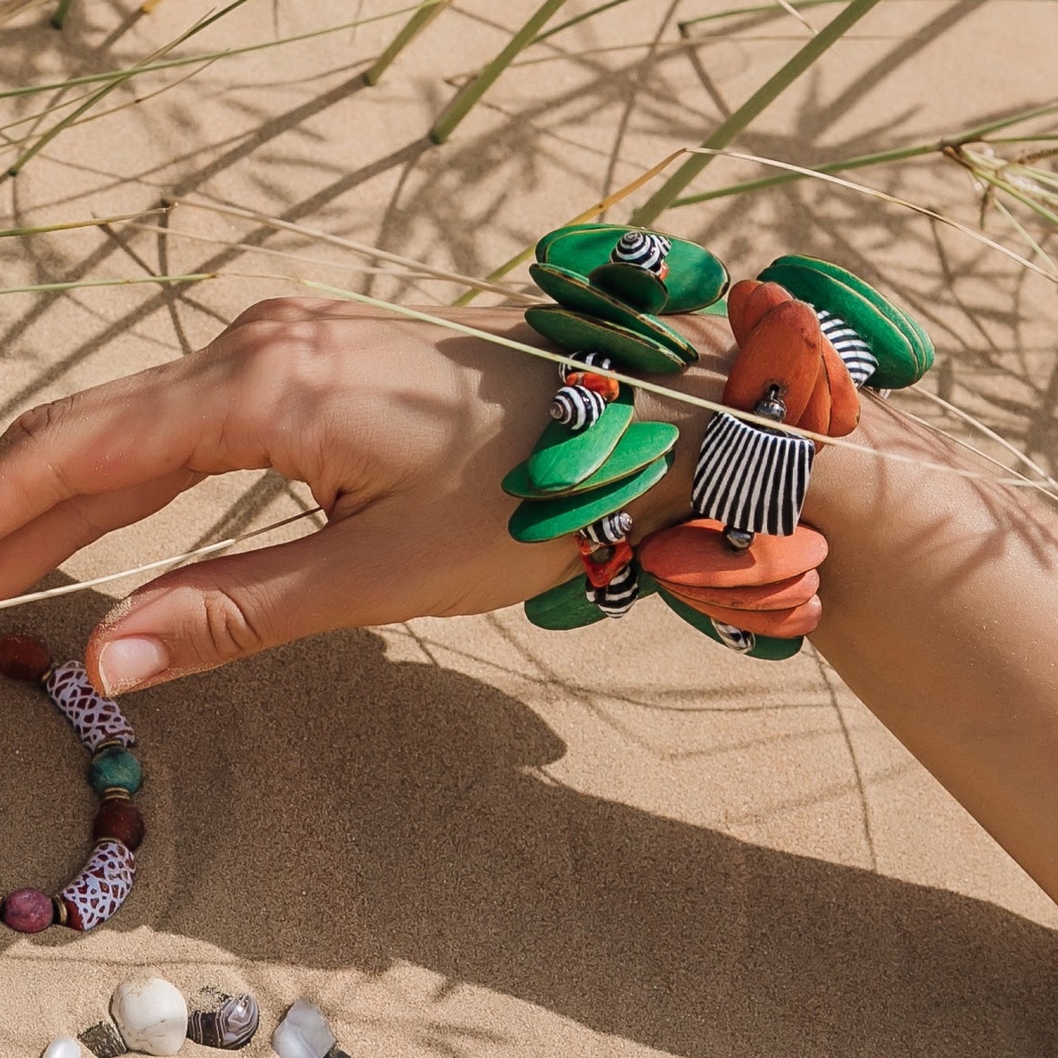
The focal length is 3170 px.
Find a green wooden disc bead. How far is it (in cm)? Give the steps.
Pixel: (616, 341)
Edge pixels: (526, 317), (694, 358)
Span in pixels = √((694 - 526)² + (358 - 317)²) = 173 px
Real span ≈ 3.7 cm
Distance from the camera = focal length · real span / span in pixels = 3170 · 3.7 / 173 = 67.8 cm
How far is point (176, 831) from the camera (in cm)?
70.6
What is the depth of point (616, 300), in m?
0.675
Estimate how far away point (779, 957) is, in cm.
71.5
